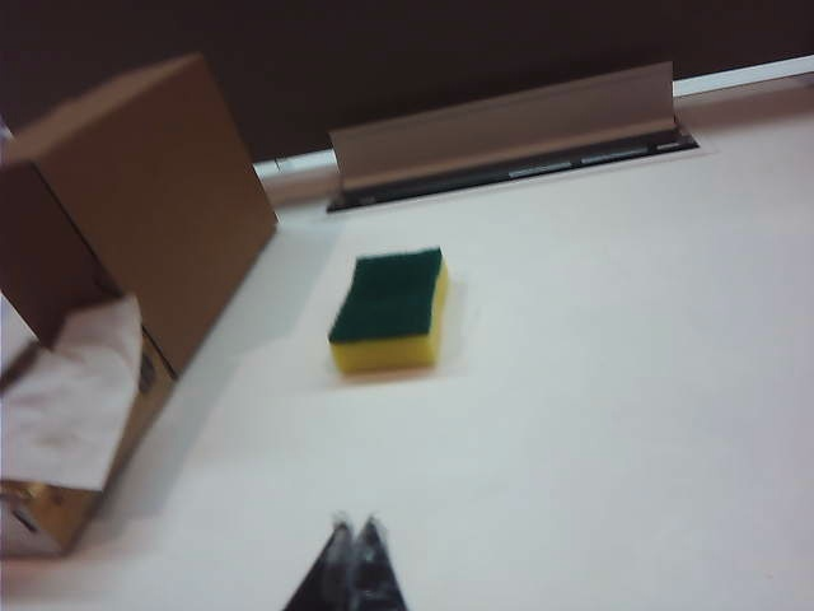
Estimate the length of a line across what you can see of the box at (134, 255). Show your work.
Physical size ~ 24.6 cm
Opposite edges: (30, 325), (256, 176)
Apparent size = sqrt((256 - 30)**2 + (325 - 176)**2) = 271 px
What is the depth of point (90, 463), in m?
0.32
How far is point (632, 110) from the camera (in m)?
0.62
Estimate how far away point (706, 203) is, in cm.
46.6
